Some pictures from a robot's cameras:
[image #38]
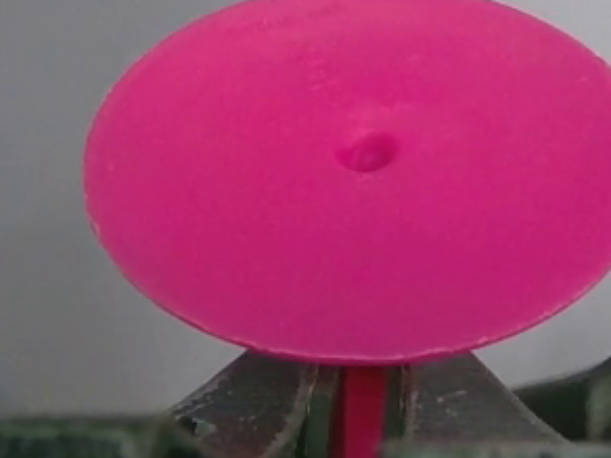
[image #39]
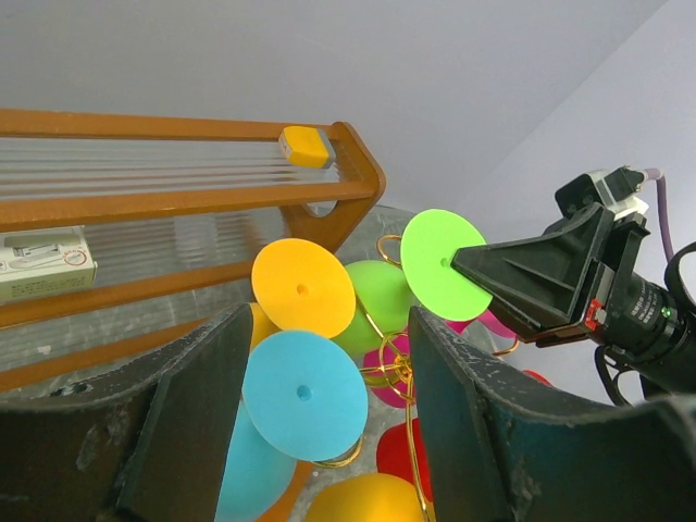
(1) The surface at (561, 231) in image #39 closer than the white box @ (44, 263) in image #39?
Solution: yes
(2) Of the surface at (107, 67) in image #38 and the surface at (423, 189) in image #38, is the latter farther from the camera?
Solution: no
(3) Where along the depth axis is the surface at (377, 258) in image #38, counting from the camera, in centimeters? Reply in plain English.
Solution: The camera is 9.8 centimetres from the surface at (377, 258) in image #38.
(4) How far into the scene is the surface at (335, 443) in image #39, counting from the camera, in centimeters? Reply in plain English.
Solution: Estimated at 22.5 centimetres.
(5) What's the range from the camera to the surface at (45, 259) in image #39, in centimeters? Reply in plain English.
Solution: The camera is 35.7 centimetres from the surface at (45, 259) in image #39.
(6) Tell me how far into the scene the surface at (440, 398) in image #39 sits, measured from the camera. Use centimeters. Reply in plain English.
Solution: It's about 10.6 centimetres away.
